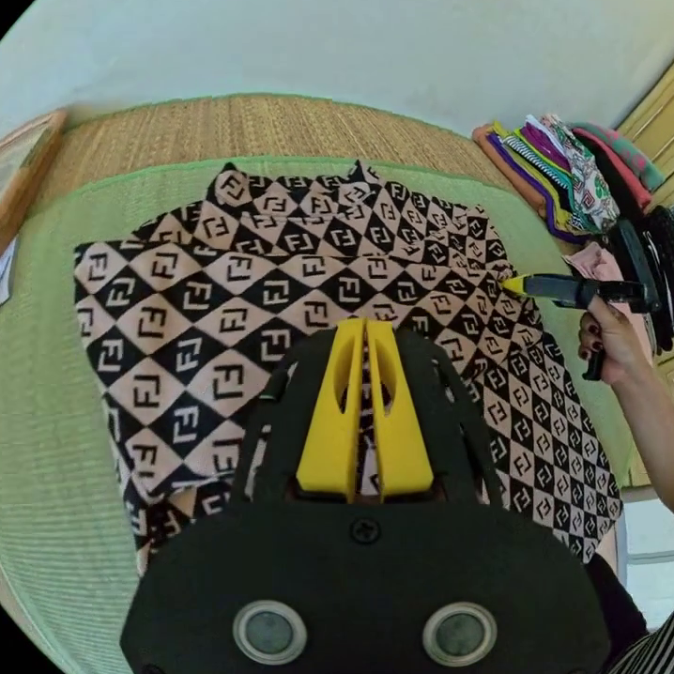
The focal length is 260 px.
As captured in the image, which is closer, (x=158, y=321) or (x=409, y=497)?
(x=409, y=497)

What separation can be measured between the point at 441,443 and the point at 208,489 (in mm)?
174

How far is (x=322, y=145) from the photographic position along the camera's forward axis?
36.2 centimetres

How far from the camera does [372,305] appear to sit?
0.236 meters

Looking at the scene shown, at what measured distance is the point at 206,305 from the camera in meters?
0.192

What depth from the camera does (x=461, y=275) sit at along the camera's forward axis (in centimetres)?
28.5

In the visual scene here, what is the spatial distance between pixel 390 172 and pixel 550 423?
44.7 cm

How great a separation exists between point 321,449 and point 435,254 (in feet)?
0.928

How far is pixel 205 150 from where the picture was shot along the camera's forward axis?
0.295 meters

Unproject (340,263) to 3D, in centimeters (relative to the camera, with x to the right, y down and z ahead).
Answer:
(0.2, -6.9, 24.1)

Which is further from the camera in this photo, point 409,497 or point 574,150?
point 574,150

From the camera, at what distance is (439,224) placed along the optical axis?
34.9 cm

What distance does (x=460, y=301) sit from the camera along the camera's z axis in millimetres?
266

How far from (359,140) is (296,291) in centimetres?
37.2

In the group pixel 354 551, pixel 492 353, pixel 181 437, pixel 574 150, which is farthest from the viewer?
pixel 574 150

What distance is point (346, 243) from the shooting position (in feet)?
0.914

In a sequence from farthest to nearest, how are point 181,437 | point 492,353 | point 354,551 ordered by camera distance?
point 492,353, point 181,437, point 354,551

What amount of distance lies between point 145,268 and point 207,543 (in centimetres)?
20.4

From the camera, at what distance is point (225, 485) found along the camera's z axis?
0.546 ft

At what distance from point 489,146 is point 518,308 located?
64.4cm

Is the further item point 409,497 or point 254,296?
point 254,296

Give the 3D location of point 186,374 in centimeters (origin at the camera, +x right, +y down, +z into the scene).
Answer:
(-10.7, 2.6, 17.1)

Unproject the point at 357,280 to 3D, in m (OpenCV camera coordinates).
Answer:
(0.018, -0.052, 0.240)
